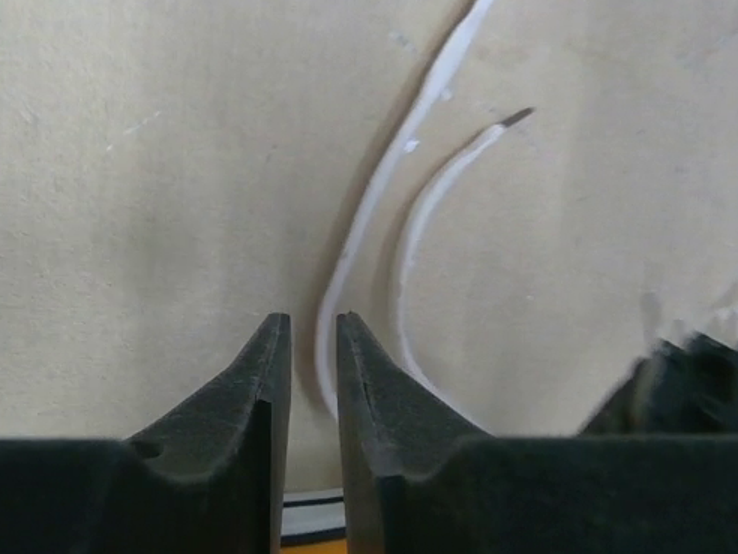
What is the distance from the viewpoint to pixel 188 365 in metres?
0.184

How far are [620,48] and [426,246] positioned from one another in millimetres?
107

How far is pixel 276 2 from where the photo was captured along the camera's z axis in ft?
0.568

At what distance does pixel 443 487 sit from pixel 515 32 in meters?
0.204

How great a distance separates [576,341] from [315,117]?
147 mm

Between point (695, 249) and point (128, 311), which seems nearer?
point (128, 311)

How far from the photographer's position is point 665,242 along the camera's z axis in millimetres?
284

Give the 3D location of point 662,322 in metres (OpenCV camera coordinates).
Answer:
(0.128, 0.020, 0.296)

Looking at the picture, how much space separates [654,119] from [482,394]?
5.03 inches

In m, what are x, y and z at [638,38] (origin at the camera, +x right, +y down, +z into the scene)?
(0.100, -0.089, 0.248)

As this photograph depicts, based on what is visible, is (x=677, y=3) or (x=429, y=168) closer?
(x=429, y=168)

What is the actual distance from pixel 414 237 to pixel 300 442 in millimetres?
76

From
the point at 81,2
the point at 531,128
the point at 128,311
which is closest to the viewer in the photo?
the point at 81,2

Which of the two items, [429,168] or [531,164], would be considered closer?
[429,168]

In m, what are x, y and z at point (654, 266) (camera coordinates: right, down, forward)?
(0.120, -0.005, 0.284)

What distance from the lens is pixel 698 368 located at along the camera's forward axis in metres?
0.167

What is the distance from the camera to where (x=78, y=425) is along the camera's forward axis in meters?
0.172

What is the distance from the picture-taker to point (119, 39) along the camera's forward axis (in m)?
0.155

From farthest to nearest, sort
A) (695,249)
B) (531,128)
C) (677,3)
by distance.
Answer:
(695,249), (677,3), (531,128)

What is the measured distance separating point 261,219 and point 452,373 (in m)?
0.094

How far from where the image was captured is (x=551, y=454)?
3.5 centimetres

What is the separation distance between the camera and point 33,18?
0.473 ft

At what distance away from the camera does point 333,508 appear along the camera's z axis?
216mm
